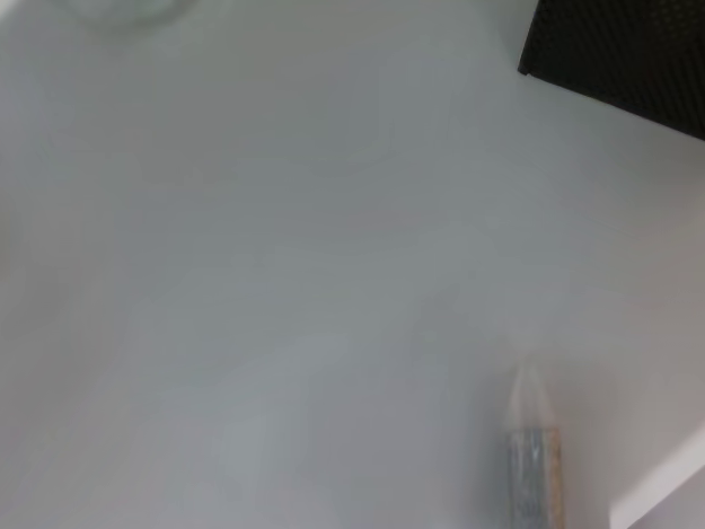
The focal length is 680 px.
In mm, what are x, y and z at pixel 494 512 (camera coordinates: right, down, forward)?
(39, 69, 189)

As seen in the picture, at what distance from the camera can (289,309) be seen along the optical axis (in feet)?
0.667

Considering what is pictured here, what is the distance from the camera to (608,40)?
0.165m

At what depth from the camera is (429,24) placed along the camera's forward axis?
20.9 cm

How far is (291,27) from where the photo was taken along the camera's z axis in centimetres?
21.5

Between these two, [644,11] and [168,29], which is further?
[168,29]

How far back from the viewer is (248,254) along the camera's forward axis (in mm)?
207

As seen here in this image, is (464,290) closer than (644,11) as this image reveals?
No

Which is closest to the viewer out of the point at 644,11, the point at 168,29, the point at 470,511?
the point at 644,11

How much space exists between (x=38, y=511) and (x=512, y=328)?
14.9 centimetres

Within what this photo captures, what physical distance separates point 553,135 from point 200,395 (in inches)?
5.07

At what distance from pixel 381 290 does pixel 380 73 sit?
0.218 feet

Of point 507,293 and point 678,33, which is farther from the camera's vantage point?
point 507,293

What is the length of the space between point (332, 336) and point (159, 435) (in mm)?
59

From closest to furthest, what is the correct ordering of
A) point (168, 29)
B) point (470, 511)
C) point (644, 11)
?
point (644, 11)
point (470, 511)
point (168, 29)

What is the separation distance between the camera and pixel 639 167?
7.71 inches

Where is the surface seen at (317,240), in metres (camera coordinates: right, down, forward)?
(-0.011, -0.007, 0.205)

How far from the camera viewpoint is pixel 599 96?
19.6 centimetres

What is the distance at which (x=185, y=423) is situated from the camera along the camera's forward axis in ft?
0.665

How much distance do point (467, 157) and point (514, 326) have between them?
52 millimetres

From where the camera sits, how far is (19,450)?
20.8cm

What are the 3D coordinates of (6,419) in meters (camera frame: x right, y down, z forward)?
(-0.105, 0.047, 0.209)

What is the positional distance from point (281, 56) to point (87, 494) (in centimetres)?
14.4
